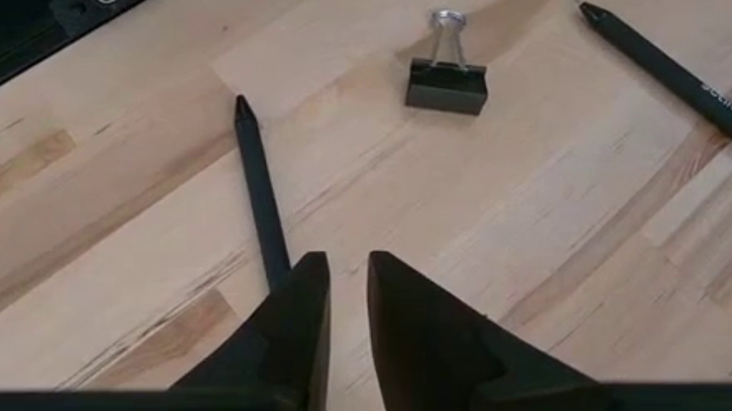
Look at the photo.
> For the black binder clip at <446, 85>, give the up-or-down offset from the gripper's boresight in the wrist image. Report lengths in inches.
up 0.5 inches
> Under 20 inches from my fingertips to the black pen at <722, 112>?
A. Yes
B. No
A.
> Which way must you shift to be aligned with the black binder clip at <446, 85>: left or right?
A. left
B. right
B.
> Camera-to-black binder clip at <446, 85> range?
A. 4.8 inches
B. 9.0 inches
B.
